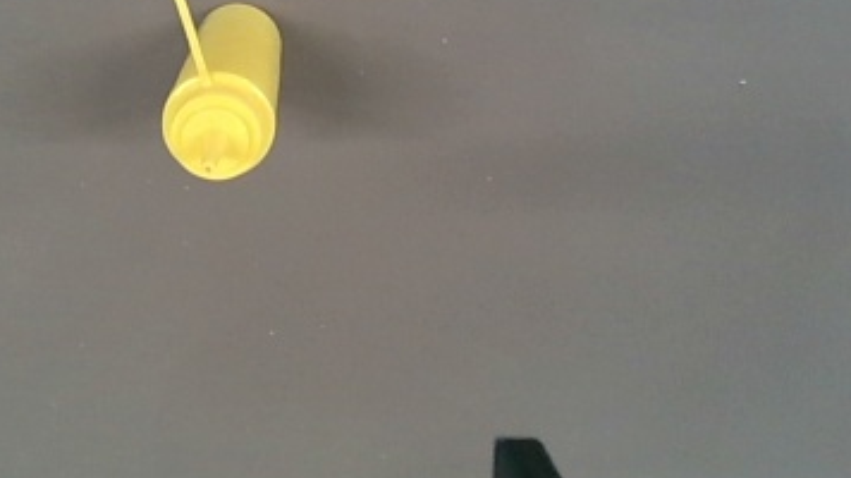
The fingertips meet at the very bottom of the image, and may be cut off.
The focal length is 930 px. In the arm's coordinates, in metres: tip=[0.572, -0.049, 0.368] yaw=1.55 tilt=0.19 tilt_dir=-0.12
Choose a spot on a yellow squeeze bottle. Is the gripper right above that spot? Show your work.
Yellow squeeze bottle: at (218, 115)
Going straight down, the gripper lands at: (268, 95)
Gap right in the picture ≈ -0.019 m
Gap up in the picture ≈ -0.002 m
Picture right, in the arm's axes = (cos(yaw), sin(yaw)) = (cos(1.55), sin(1.55)) = (0.021, 1.000)
Picture up, in the arm's axes = (-sin(yaw), cos(yaw)) = (-1.000, 0.021)
Move = gap right × picture right + gap up × picture up = -0.019 × (0.021, 1.000) + (-0.002) × (-1.000, 0.021) = (0.002, -0.019) m
Goal = tip + move = (0.572, -0.049) + (0.002, -0.019) = (0.574, -0.068) m
Distance to move = √(0.002² + (-0.019)²) = 0.019 m
Lined up (within 0.02 m)? 0.019 < 0.02, so yes
